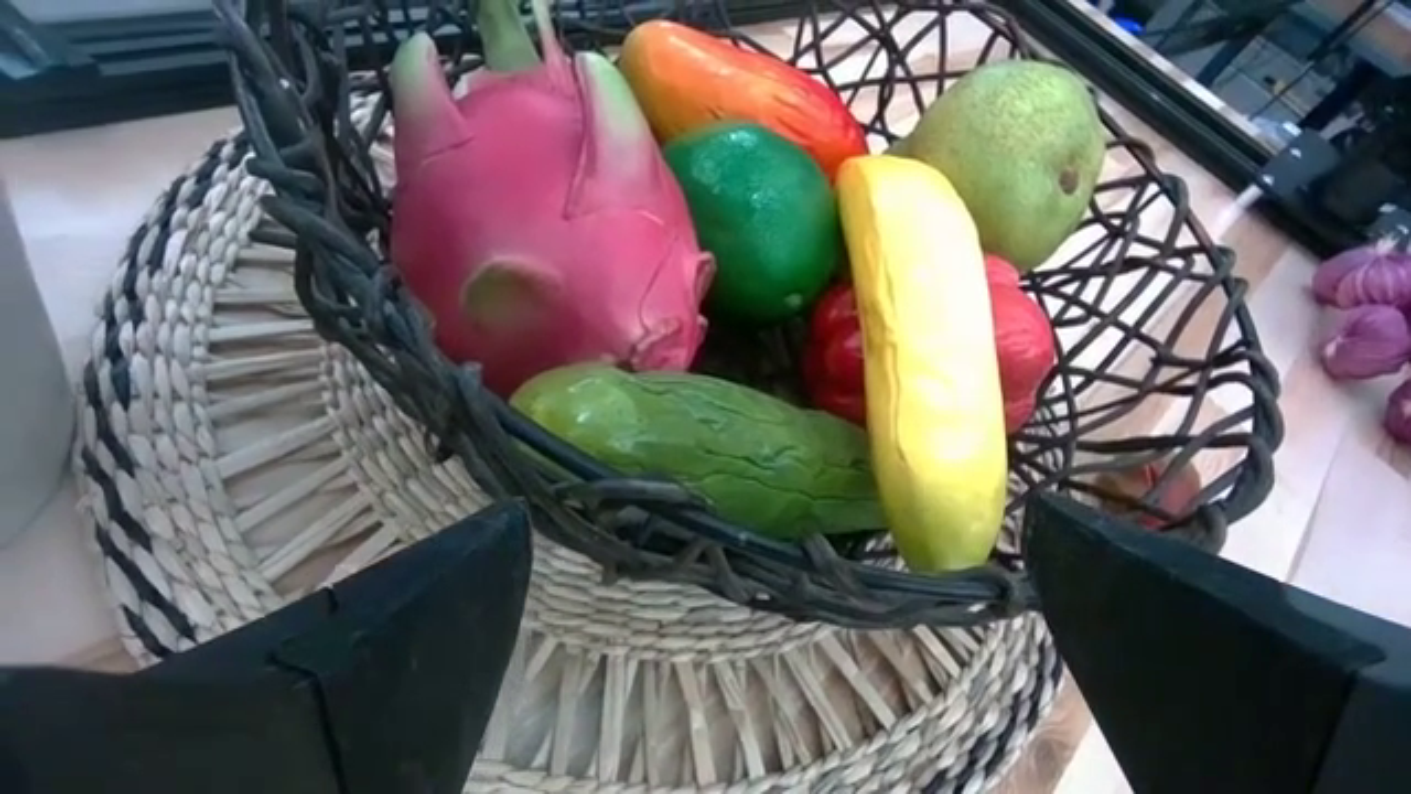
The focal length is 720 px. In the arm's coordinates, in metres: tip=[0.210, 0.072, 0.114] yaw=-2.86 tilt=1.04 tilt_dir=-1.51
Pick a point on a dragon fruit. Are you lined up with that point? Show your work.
Dragon fruit: at (552, 221)
Where the gripper would land if lowered straight down: (597, 721)
Gap right in the image ~ -0.042 m
Gap up in the image ~ 0.092 m
Image right, in the arm's axes = (cos(yaw), sin(yaw)) = (cos(-2.86), sin(-2.86)) = (-0.961, -0.278)
Image up, in the arm's axes = (-sin(yaw), cos(yaw)) = (0.278, -0.961)
Move = gap right * image right + gap up * image up = -0.042 * (-0.961, -0.278) + 0.092 * (0.278, -0.961) = (0.066, -0.077) m
Goal = tip + move = (0.210, 0.072) + (0.066, -0.077) = (0.276, -0.005) m
Length of the move = sqrt(0.066**2 + (-0.077)**2) = 0.101 m
Lined up (within 0.02 m)? 0.101 >= 0.02, so no
